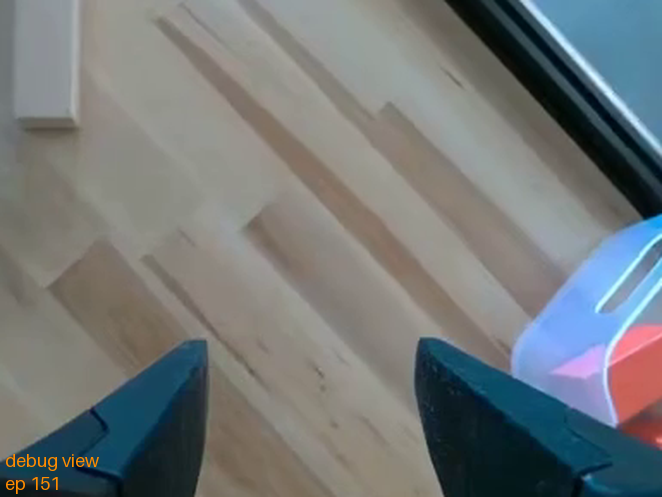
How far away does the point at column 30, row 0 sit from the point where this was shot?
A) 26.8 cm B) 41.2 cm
A
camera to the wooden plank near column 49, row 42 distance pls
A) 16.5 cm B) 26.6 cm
B
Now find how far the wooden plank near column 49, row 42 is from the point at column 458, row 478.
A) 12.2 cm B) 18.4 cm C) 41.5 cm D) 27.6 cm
D
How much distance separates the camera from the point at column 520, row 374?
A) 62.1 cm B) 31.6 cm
B
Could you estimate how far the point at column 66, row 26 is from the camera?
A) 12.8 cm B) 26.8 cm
B
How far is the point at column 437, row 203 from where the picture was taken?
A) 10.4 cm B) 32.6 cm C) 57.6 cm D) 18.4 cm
B
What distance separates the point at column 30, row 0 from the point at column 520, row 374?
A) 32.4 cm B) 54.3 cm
A
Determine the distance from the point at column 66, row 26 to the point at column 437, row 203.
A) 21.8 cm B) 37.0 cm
A
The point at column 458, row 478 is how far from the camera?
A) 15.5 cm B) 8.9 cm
B
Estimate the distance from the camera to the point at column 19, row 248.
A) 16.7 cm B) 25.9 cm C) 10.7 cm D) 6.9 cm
B
